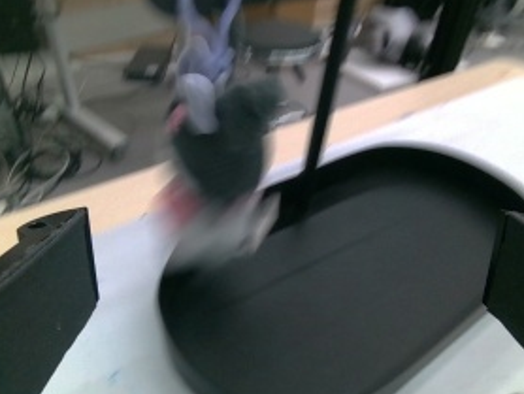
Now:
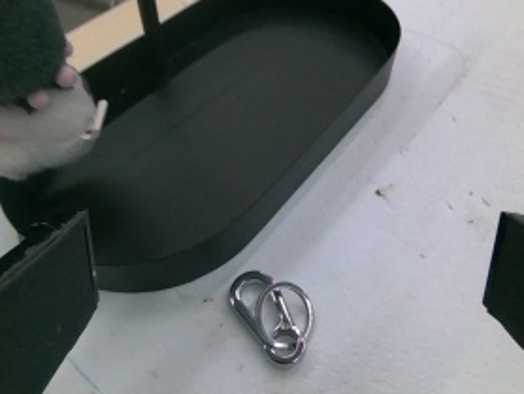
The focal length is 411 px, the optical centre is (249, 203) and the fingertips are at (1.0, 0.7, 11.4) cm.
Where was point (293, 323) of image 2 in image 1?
out of view
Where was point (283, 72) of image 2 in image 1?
[418, 236]
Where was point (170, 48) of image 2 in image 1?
[318, 187]
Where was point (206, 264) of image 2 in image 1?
out of view
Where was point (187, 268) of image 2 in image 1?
out of view
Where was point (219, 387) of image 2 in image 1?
out of view
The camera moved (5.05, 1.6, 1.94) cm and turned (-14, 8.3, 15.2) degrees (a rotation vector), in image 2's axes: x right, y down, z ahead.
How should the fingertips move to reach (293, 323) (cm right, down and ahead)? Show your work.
Match in image 1: out of view, so can't triangulate
Depth ~ 18.9 cm
Right of the camera = (x - centre x) * depth / focal length = (293 - 249) * 18.9 / 411 = 2.0 cm
Down from the camera = (y - centre y) * depth / focal length = (323 - 203) * 18.9 / 411 = 5.5 cm
From the fingertips = (right, down, depth) - fingertips = (2.0, 5.5, 18.9) - (1.0, 0.7, 11.4) = (1.0, 4.8, 7.5) cm
If I closed now, would that point be between the fingertips? no
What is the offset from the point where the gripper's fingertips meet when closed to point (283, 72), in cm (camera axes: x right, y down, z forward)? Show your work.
Match in image 1: (418, 236)
Lens distortion: small
Corrected for the turn = (418, 236) rotated by (14, -8.3, -15.2) degrees = (345, 100)
Disparity in x = 345 - 283 = 62 px
Pixels from centre = 345 - 249 = 96 px
Depth = (focal length * move right - pixels from centre * move ahead) / disparity = (411 * 5.05 - 96 * 1.94) / 62 = (2075.55 - 186.24) / 62 = 1889.31 / 62 = 30.5 cm
Right of the camera = (x - centre x) * depth / focal length = (283 - 249) * 30.5 / 411 = 2.5 cm
Down from the camera = (y - centre y) * depth / focal length = (72 - 203) * 30.5 / 411 = -9.7 cm
From the fingertips = (right, down, depth) - fingertips = (2.5, -9.7, 30.5) - (1.0, 0.7, 11.4) = (1.5, -10.4, 19.1) cm
If I closed now, would that point be between the fingertips? no
